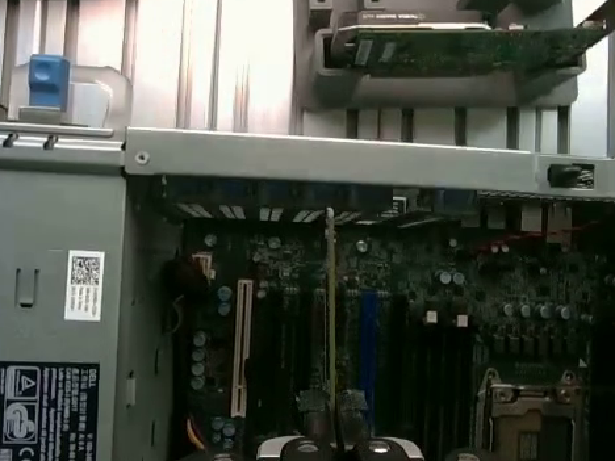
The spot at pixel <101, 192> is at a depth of 191 mm.
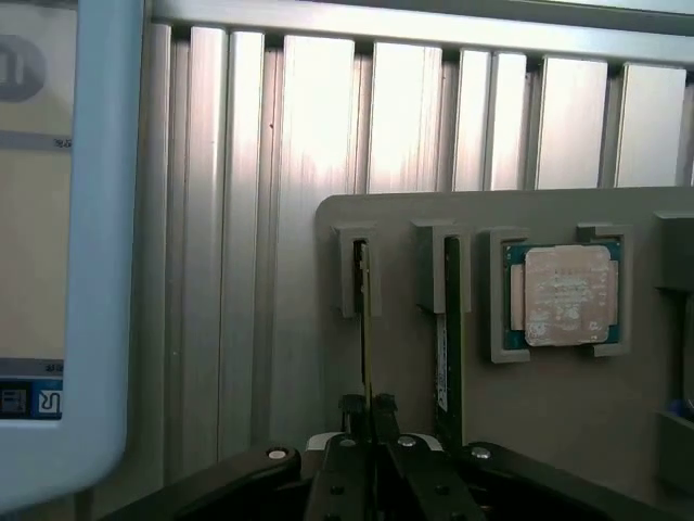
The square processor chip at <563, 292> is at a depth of 182 mm.
